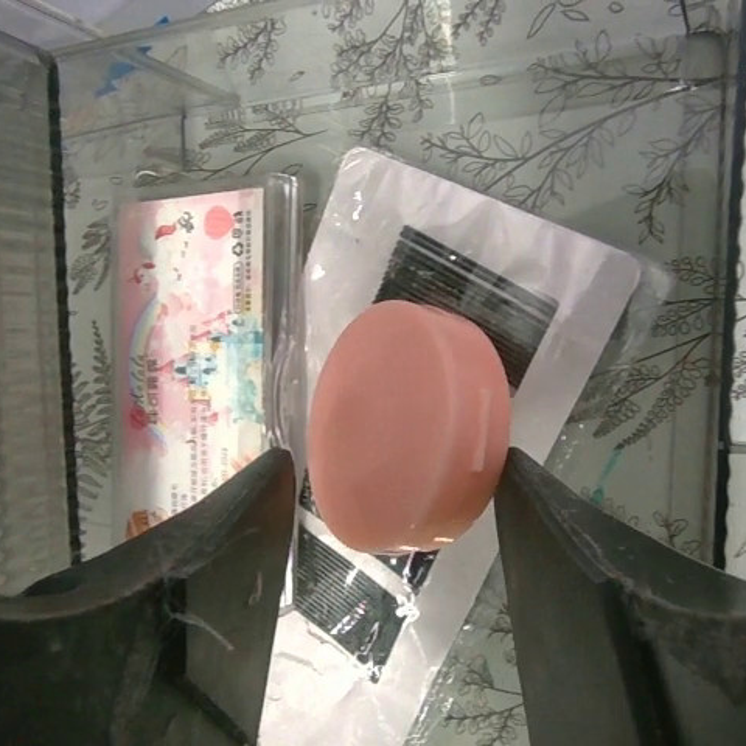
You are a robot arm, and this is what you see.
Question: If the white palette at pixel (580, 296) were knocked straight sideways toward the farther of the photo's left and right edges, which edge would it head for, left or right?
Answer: Left

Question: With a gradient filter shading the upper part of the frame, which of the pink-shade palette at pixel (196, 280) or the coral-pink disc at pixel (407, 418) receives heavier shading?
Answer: The pink-shade palette

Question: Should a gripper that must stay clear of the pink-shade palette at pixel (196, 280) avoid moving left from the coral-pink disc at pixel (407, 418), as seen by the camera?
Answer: Yes

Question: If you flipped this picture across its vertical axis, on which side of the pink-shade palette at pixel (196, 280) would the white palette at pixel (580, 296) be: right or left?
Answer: Left

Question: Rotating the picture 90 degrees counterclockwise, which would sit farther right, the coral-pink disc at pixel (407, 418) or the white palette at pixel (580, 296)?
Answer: The coral-pink disc

